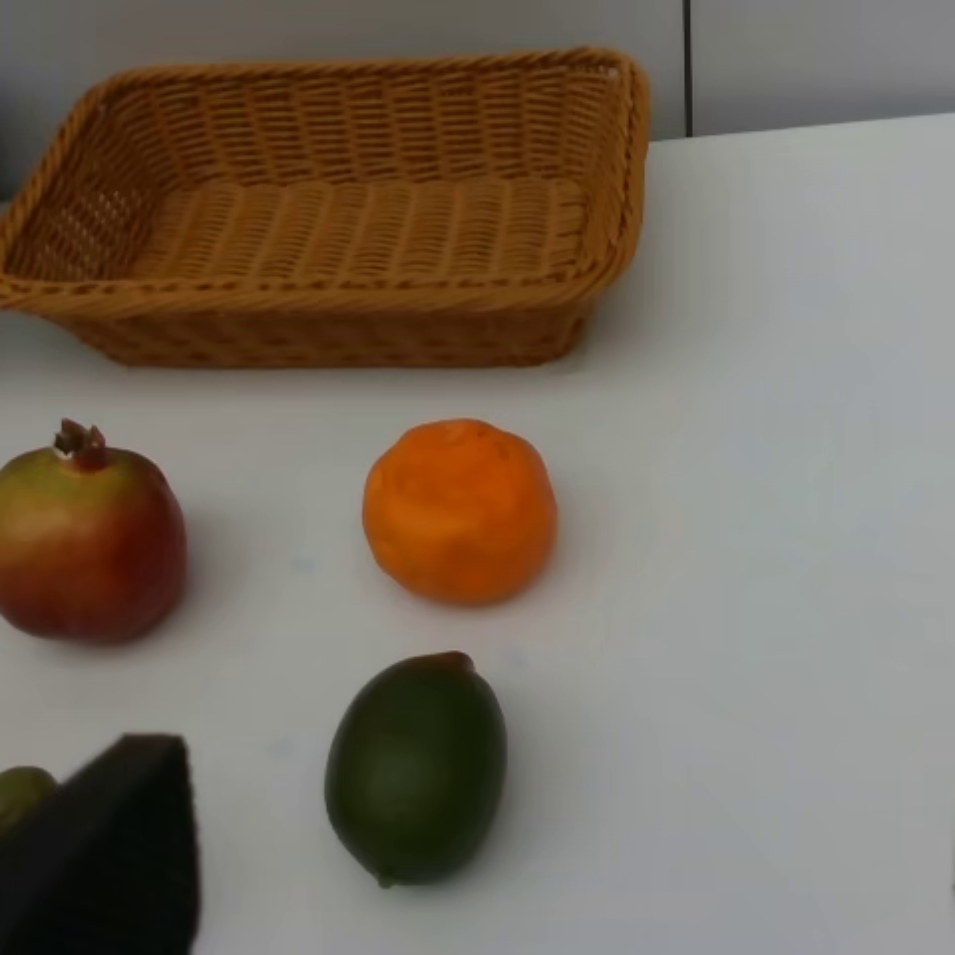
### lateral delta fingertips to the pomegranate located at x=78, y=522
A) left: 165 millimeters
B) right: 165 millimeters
A)

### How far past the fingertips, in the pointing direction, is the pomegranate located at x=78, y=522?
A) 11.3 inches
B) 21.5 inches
A)

